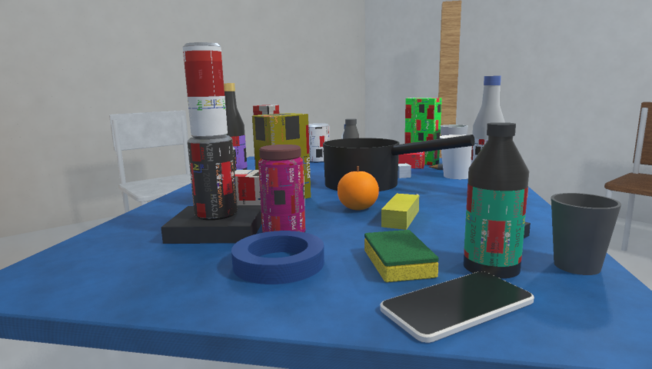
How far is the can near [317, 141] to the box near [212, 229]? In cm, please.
65.8cm.

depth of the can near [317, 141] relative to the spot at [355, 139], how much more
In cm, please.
20.1cm.

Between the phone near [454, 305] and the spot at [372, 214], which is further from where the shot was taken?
The spot at [372, 214].

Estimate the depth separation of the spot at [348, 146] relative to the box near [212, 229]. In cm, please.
41.4cm.

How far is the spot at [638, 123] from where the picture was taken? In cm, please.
230.2cm.

